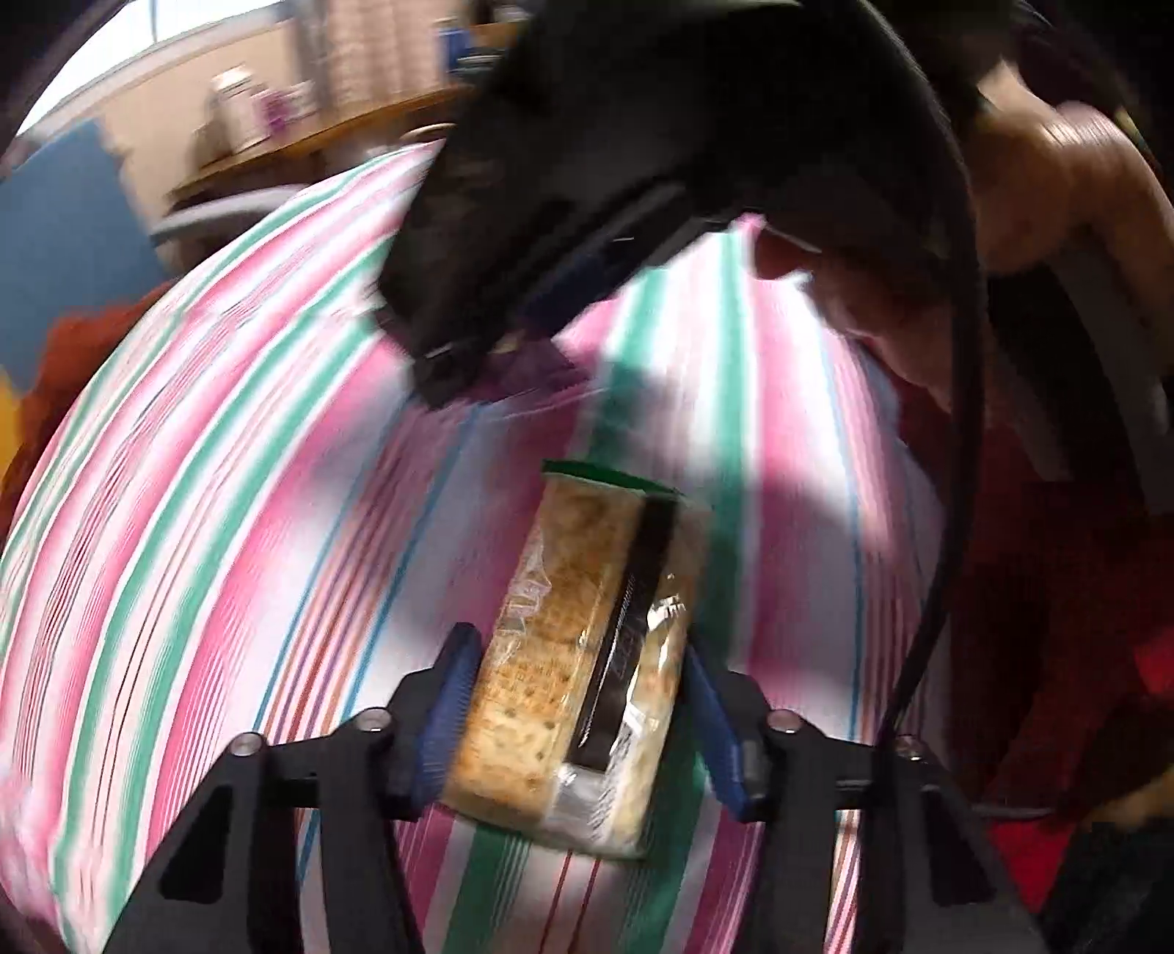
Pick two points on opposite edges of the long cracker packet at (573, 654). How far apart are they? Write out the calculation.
True size ≈ 4.7 cm
Edges: (493, 631), (676, 685)
Apparent size = √((676 − 493)² + (685 − 631)²) = 191 px
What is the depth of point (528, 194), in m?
0.067
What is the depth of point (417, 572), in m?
0.142
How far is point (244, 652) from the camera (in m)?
0.122
